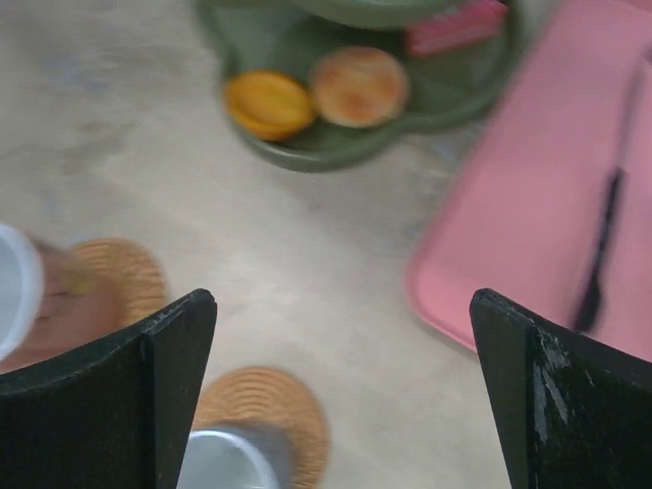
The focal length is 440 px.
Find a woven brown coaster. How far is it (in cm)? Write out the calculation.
Position in the image: (257, 394)
Endpoints: (212, 384), (328, 452)
Apparent size = √((328 - 212)² + (452 - 384)²) = 134 px
True size ≈ 9.3 cm
Distance = focal length · true size / apparent size = 440 · 9.3 / 134 = 30.5 cm
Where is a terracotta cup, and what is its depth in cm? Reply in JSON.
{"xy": [10, 305], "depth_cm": 22.9}
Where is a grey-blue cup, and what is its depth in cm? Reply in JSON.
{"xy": [238, 457], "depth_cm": 22.9}
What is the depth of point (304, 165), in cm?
33.4
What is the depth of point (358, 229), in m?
0.329
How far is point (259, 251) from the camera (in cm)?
33.2
